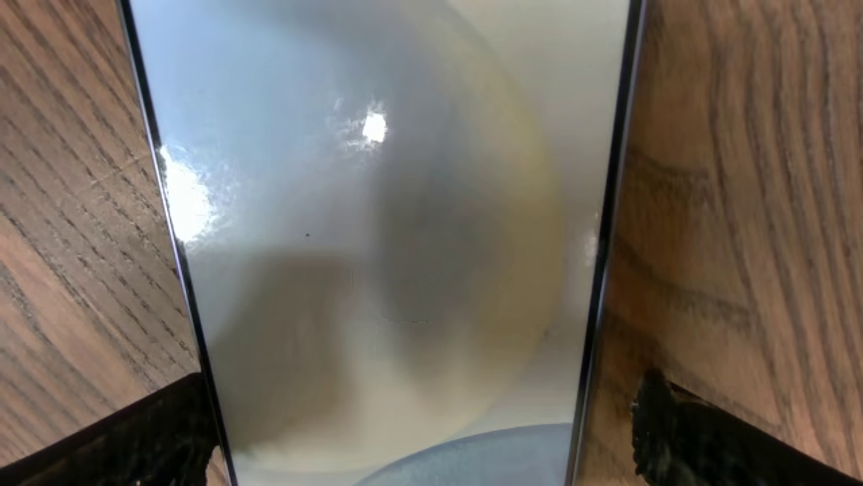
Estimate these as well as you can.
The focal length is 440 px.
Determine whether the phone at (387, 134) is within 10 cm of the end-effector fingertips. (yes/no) yes
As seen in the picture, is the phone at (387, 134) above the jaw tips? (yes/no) yes
